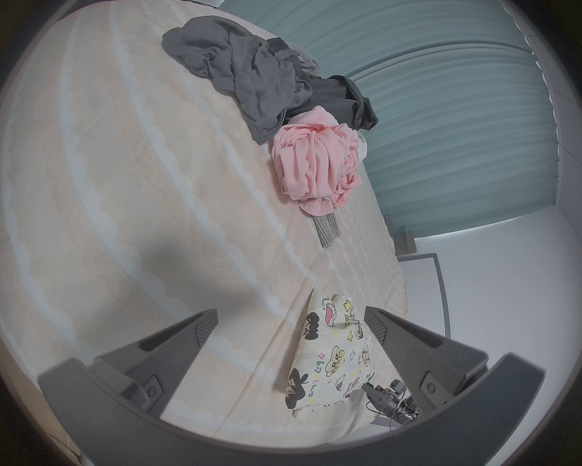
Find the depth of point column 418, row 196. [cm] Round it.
approx. 127 cm

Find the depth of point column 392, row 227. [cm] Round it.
approx. 157 cm

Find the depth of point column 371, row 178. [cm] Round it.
approx. 138 cm

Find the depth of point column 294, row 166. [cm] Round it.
approx. 20 cm

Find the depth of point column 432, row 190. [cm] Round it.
approx. 116 cm

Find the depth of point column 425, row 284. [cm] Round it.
approx. 109 cm

